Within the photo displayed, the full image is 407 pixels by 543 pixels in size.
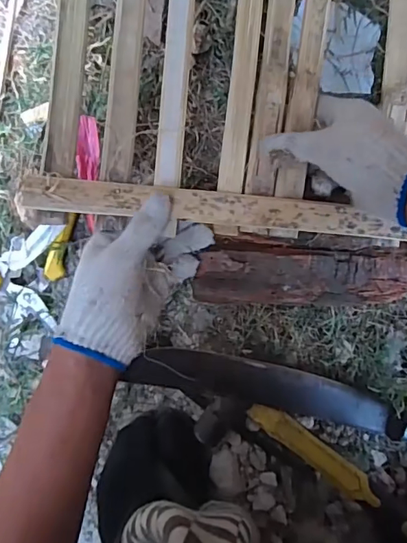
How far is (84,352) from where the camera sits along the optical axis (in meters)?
0.376

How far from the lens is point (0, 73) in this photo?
0.467 m

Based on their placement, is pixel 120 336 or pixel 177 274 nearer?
pixel 120 336

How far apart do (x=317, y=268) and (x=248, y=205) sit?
0.099 m

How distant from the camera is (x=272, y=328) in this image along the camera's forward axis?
0.499 metres

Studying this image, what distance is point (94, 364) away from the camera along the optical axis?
0.379m

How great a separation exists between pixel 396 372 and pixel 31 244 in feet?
1.292

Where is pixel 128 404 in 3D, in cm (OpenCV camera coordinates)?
(-7.7, 13.3, 51.8)

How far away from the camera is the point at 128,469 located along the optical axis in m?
0.487

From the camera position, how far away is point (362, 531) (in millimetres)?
516

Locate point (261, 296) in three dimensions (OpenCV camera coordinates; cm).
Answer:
(5.6, 2.2, 46.0)

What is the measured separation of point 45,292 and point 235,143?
0.239m

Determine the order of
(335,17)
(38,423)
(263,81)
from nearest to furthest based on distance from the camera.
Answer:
(38,423)
(263,81)
(335,17)

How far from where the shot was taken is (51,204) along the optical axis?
1.326ft

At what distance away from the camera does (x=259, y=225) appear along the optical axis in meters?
0.414

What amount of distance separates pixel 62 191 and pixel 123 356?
0.144m

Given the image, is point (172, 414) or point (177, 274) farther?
point (172, 414)

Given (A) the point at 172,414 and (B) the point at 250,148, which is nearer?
(B) the point at 250,148

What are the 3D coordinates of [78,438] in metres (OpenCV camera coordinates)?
(-0.092, 0.122, 0.380)

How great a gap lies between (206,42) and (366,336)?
0.346 m

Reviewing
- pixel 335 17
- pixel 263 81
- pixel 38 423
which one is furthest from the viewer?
pixel 335 17

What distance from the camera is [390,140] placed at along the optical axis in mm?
341

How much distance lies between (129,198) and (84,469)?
0.697ft
